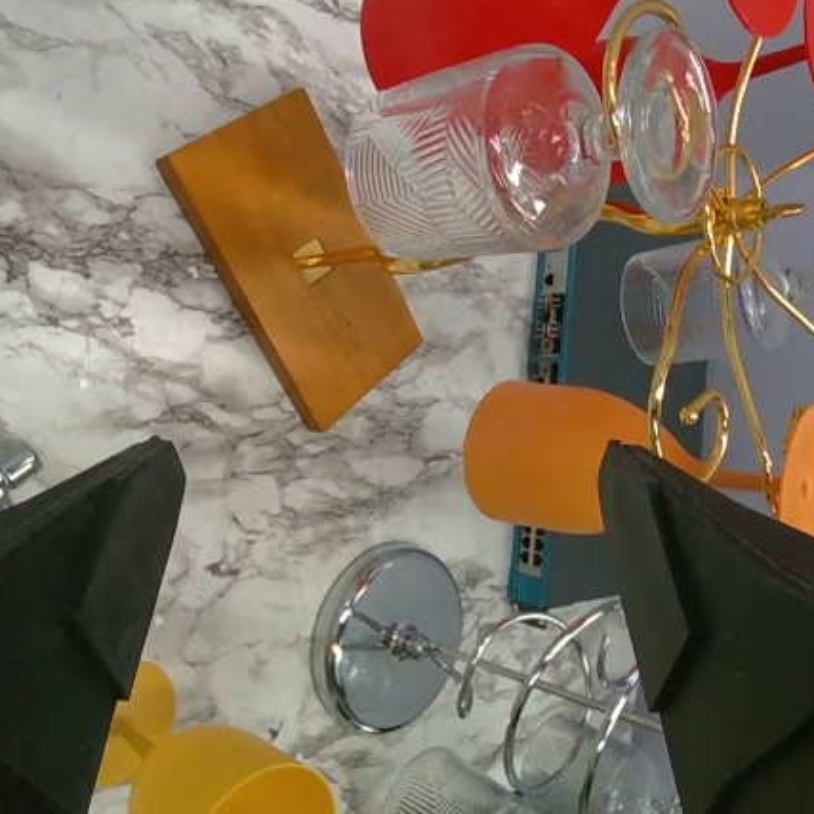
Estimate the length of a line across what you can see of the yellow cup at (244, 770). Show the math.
Real size ≈ 8.2 cm
Edge pixels: (140, 770), (311, 770)
Size in the image = 311 - 140 = 171 px
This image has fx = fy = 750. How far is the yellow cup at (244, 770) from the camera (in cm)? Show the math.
Distance from the camera = focal length · real size / size in the image = 750 · 8.2 / 171 = 36.0 cm
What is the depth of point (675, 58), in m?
0.216
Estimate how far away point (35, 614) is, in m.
0.096
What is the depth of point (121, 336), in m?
0.453
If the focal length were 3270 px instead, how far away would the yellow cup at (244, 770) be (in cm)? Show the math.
Distance from the camera = focal length · real size / size in the image = 3270 · 8.2 / 171 = 156.8 cm
